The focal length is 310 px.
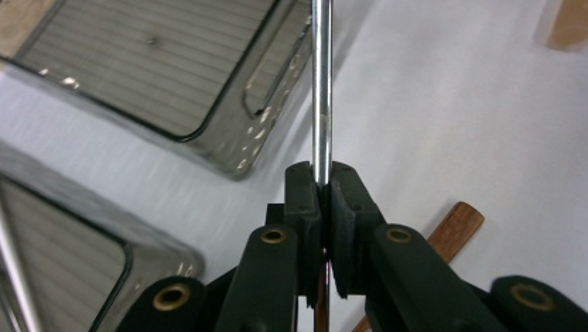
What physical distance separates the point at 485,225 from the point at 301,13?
0.163 meters

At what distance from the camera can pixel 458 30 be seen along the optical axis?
0.213 m

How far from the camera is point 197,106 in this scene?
224mm

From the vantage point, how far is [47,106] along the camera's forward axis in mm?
248

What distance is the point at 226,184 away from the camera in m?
0.205

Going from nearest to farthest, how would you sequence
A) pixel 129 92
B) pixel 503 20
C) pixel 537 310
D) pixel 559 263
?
pixel 537 310
pixel 559 263
pixel 503 20
pixel 129 92

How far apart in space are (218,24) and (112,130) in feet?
0.386

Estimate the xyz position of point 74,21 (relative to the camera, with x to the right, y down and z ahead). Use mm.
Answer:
(-198, -130, 271)

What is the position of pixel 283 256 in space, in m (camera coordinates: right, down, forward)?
(-0.002, 0.019, 0.063)

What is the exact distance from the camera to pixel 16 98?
0.256 metres

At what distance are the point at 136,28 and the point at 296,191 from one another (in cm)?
24.9

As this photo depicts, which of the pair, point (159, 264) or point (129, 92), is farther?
point (129, 92)

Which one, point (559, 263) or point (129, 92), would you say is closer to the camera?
point (559, 263)

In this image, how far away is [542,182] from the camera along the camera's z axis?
0.176 meters

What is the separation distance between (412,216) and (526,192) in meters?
0.066

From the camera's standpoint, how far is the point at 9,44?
26.5 cm

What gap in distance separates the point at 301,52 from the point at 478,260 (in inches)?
6.43

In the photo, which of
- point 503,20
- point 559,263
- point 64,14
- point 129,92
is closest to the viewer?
point 559,263

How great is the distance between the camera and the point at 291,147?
0.206 m

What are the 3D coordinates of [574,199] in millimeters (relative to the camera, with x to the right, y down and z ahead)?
(156, 19, 171)

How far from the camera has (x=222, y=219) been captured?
0.650 ft

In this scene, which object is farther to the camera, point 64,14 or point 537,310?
point 64,14

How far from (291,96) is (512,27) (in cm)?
15.7
